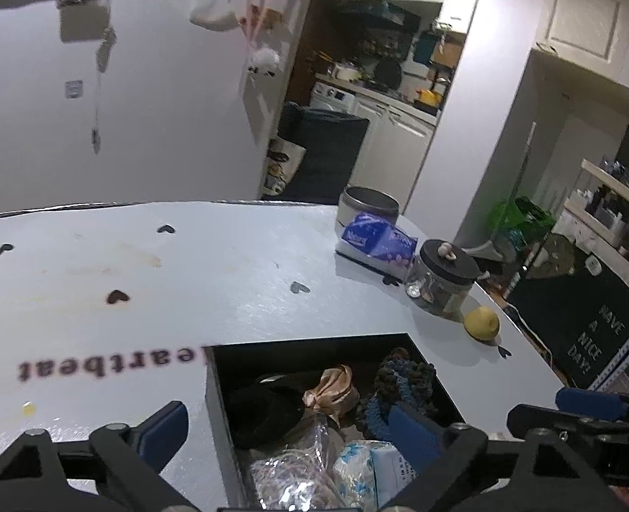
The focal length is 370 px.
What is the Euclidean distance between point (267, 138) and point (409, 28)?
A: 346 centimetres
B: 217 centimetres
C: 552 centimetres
B
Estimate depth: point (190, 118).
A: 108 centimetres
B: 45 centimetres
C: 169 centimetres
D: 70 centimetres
A
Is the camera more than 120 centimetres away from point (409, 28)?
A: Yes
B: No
A
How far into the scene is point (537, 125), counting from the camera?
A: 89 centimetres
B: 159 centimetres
B
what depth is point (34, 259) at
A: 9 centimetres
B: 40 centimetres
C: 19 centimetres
B
